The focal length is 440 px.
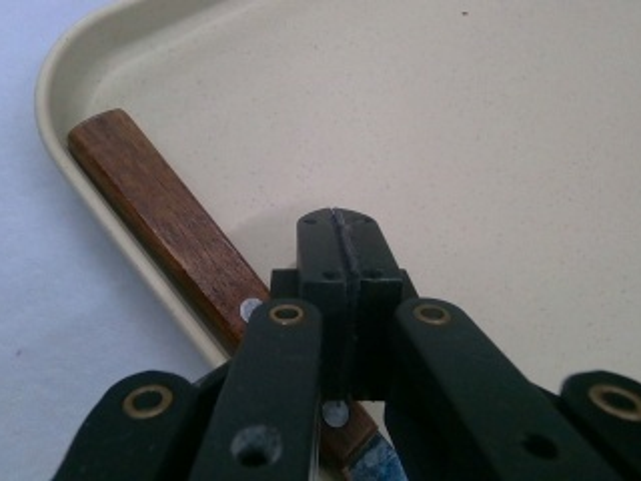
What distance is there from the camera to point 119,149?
0.324 feet

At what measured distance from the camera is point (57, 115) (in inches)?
4.02

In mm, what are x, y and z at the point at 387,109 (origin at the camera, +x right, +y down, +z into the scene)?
(21, -41, 139)

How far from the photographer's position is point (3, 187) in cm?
10.4

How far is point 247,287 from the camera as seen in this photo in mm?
96

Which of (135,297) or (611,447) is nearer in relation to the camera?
(611,447)

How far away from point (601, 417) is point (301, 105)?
0.351 feet

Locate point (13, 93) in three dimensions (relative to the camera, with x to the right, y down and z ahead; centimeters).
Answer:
(-8.5, -4.1, 11.3)

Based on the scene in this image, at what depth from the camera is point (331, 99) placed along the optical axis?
13.5 cm

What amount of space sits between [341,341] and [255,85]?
8.6 centimetres

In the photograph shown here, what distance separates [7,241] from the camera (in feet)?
0.329

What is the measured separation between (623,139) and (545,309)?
0.077 meters

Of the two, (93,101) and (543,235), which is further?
(543,235)

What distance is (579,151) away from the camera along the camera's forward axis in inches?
6.07

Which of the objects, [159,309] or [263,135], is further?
[263,135]

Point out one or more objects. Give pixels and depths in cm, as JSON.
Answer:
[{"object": "beige tray", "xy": [513, 151], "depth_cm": 14.7}, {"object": "brown wooden handle", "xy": [167, 213], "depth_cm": 9.7}]

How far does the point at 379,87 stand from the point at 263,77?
0.038 metres

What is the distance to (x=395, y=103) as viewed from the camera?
0.141 meters
